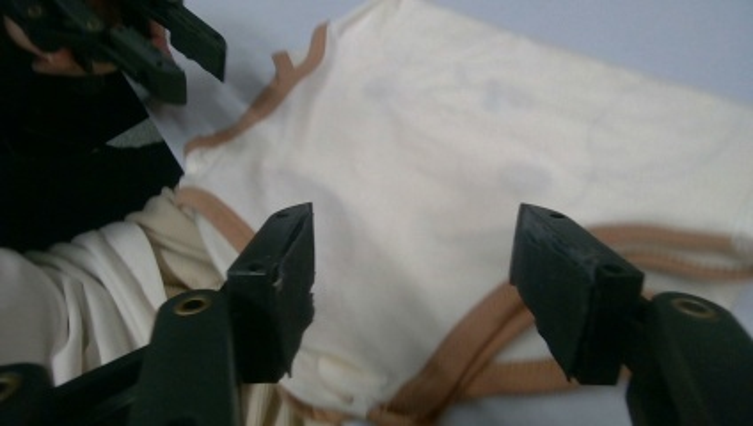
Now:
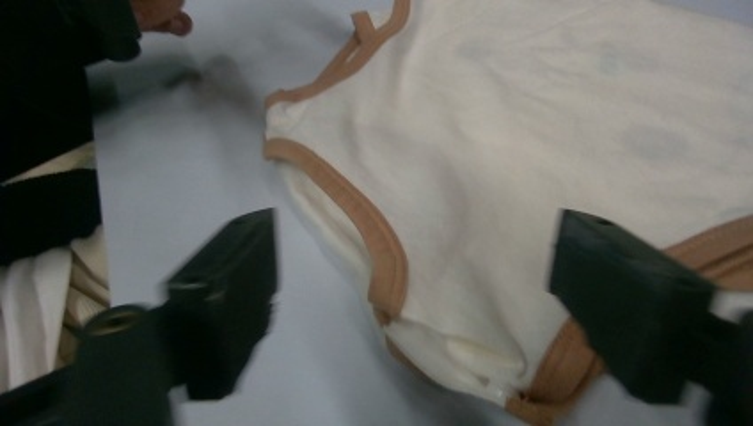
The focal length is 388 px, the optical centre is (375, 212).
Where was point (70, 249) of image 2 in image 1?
[133, 220]
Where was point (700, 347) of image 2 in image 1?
on the gripper
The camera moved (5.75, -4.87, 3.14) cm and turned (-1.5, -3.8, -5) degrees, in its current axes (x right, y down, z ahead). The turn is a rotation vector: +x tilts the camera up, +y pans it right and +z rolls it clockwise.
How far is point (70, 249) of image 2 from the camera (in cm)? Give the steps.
Same point in image 1: (133, 220)
Lens distortion: small
With the camera's turn undone = (133, 220) rotated by (1.5, 3.8, 5) degrees = (168, 190)
Disparity in x = 168 - 70 = 98 px
Pixels from centre = 168 - 375 = -207 px
Depth = (focal length * move right - pixels from centre * move ahead) / disparity = (388 * 5.75 - (-207) * 3.14) / 98 = (2231 - (-649.98)) / 98 = 2880.98 / 98 = 29.4 cm
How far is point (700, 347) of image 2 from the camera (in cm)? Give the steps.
Same point in image 1: it moves with the camera, so can't triangulate
Depth by eye ~ 6.0 cm
